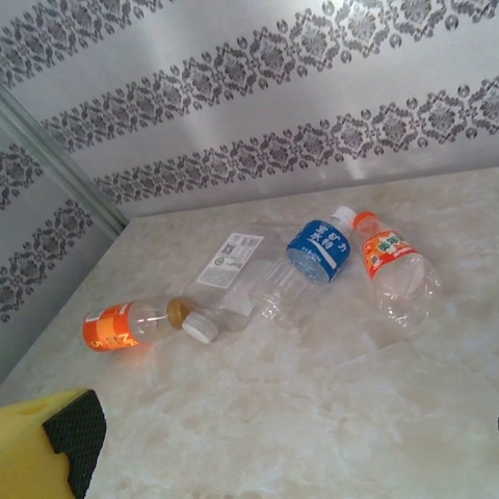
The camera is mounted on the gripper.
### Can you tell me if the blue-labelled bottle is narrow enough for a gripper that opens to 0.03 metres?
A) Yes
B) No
B

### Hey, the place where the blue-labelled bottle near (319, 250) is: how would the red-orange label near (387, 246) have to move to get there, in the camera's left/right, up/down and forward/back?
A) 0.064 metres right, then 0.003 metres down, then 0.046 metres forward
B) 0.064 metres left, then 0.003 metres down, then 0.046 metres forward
B

